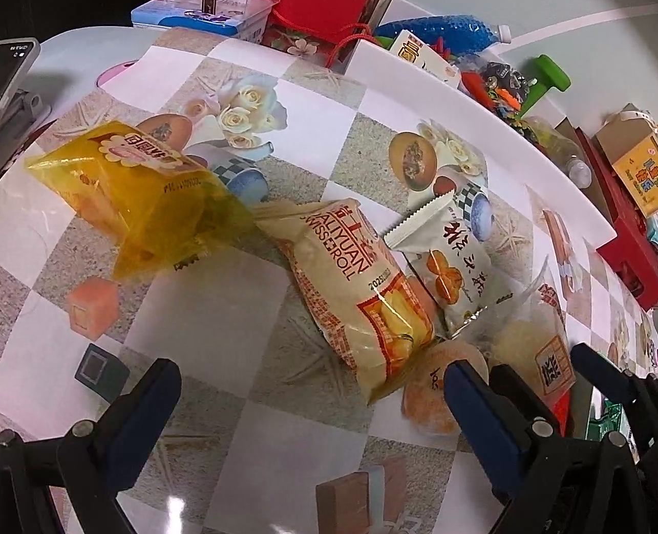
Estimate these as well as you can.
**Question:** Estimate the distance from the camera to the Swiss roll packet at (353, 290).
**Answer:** 12.8 cm.

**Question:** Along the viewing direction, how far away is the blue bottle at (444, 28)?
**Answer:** 36.0 cm.

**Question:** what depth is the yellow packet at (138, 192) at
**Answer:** 10.1 cm.

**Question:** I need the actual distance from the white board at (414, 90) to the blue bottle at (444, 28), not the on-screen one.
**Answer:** 25.0 cm.

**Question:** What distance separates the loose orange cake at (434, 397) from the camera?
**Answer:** 13.9 cm.

